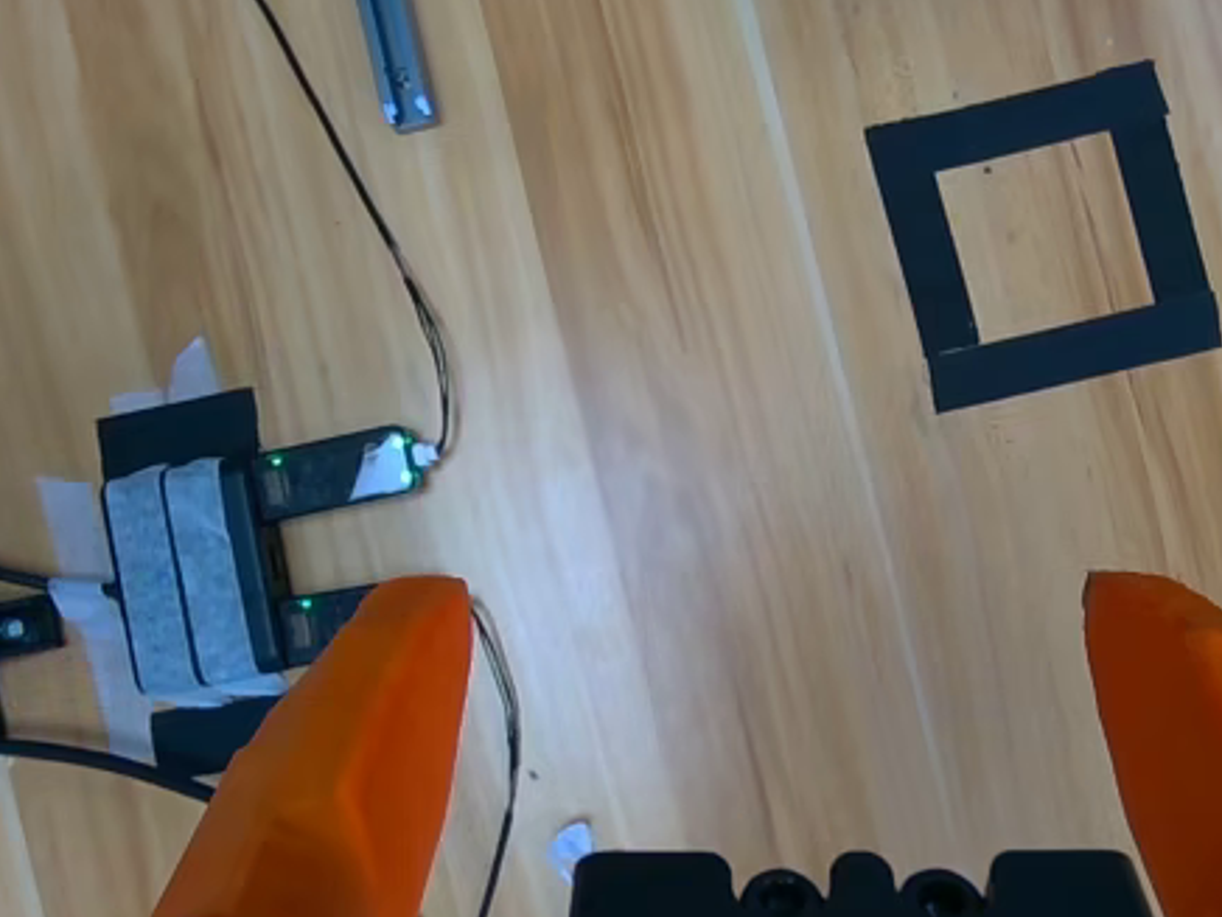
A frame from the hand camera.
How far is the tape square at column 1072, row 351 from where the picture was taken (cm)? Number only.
38
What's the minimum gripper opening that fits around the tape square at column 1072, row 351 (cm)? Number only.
10
